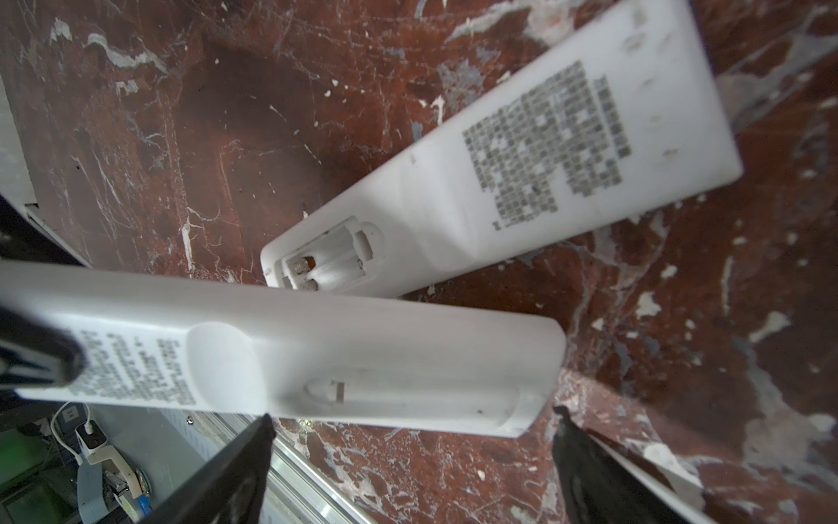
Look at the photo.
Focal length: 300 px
- the held remote at <317, 346> left/right of gripper: left
- hand-cam up/down offset from the gripper axis to the held remote at <317, 346> (centimeters; count down as positive): -2.9
- the held remote at <317, 346> forward offset from the gripper tips along the gripper's pointing direction (centimeters): 0.5
